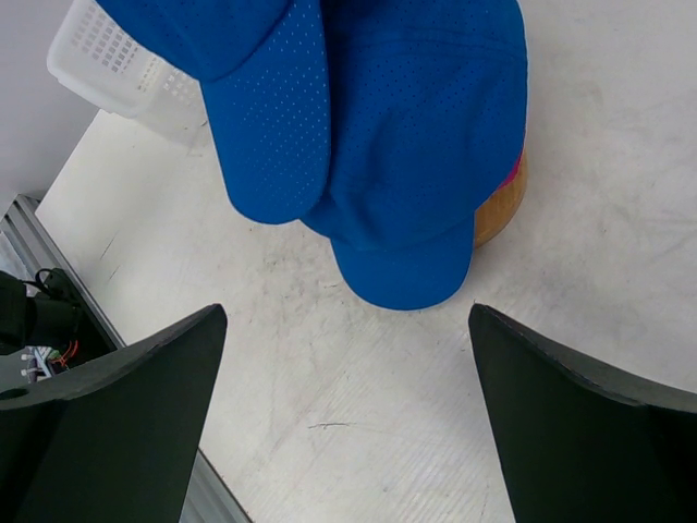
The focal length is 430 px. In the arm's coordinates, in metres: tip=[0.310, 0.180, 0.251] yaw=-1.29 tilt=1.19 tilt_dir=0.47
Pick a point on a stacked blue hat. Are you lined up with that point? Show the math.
Stacked blue hat: at (425, 153)
Spot straight below the gripper: (465, 356)
Gap right in the picture ≈ 0.019 m (as if seen from straight overhead; perspective puts the point's pixel left of the landing spot)
Gap up in the picture ≈ 0.087 m
Picture right, in the arm's axes = (cos(yaw), sin(yaw)) = (cos(-1.29), sin(-1.29)) = (0.277, -0.961)
Picture up, in the arm's axes = (-sin(yaw), cos(yaw)) = (0.961, 0.277)
Move = gap right × picture right + gap up × picture up = 0.019 × (0.277, -0.961) + 0.087 × (0.961, 0.277) = (0.089, 0.006) m
Goal = tip + move = (0.310, 0.180) + (0.089, 0.006) = (0.399, 0.186) m
Distance to move = √(0.089² + 0.006²) = 0.089 m
Lined up (within 0.02 m)? 0.089 ≥ 0.02, so no
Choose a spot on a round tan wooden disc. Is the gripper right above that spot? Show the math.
Round tan wooden disc: at (501, 213)
Spot straight below the gripper: (465, 356)
Gap right in the picture ≈ 0.041 m
Gap up in the picture ≈ 0.115 m
Picture right, in the arm's axes = (cos(yaw), sin(yaw)) = (cos(-1.29), sin(-1.29)) = (0.277, -0.961)
Picture up, in the arm's axes = (-sin(yaw), cos(yaw)) = (0.961, 0.277)
Move = gap right × picture right + gap up × picture up = 0.041 × (0.277, -0.961) + 0.115 × (0.961, 0.277) = (0.122, -0.008) m
Goal = tip + move = (0.310, 0.180) + (0.122, -0.008) = (0.432, 0.172) m
Distance to move = √(0.122² + (-0.008)²) = 0.122 m
Lined up (within 0.02 m)? 0.122 ≥ 0.02, so no
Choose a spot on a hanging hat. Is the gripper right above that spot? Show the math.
Hanging hat: at (267, 120)
Spot straight below the gripper: (465, 356)
Gap right in the picture ≈ -0.039 m
Gap up in the picture ≈ 0.089 m
Picture right, in the arm's axes = (cos(yaw), sin(yaw)) = (cos(-1.29), sin(-1.29)) = (0.277, -0.961)
Picture up, in the arm's axes = (-sin(yaw), cos(yaw)) = (0.961, 0.277)
Move = gap right × picture right + gap up × picture up = -0.039 × (0.277, -0.961) + 0.089 × (0.961, 0.277) = (0.075, 0.062) m
Goal = tip + move = (0.310, 0.180) + (0.075, 0.062) = (0.385, 0.242) m
Distance to move = √(0.075² + 0.062²) = 0.097 m
Lined up (within 0.02 m)? 0.097 ≥ 0.02, so no
